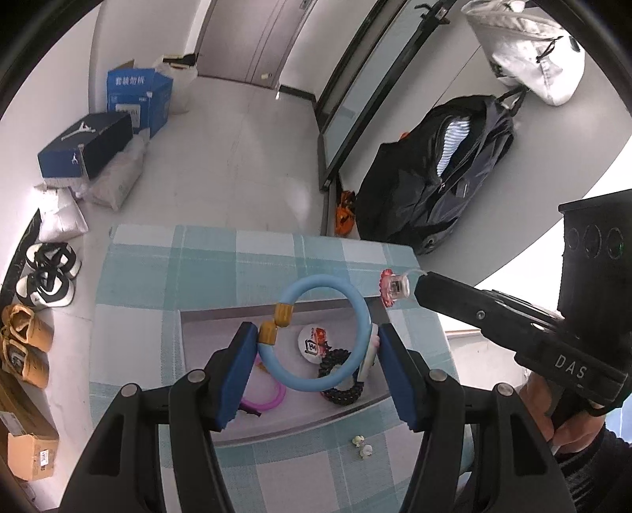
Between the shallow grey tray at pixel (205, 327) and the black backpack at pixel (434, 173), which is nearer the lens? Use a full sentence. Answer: Comparing the black backpack at pixel (434, 173) with the shallow grey tray at pixel (205, 327), the nearer to the camera is the shallow grey tray.
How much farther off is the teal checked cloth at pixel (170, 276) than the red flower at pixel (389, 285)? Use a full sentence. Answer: The extra depth of the teal checked cloth at pixel (170, 276) over the red flower at pixel (389, 285) is 7.6 centimeters.
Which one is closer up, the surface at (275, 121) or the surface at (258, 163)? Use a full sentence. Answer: Of the surface at (258, 163) and the surface at (275, 121), the one nearer the lens is the surface at (258, 163).
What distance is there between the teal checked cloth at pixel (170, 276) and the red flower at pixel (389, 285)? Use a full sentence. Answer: The straight-line distance between the teal checked cloth at pixel (170, 276) and the red flower at pixel (389, 285) is 20.3 centimeters.
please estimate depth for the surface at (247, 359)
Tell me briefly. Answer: The depth of the surface at (247, 359) is 9.6 centimeters.
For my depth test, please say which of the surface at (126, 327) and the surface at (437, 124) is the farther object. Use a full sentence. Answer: Of the surface at (126, 327) and the surface at (437, 124), the one sitting further away is the surface at (437, 124).
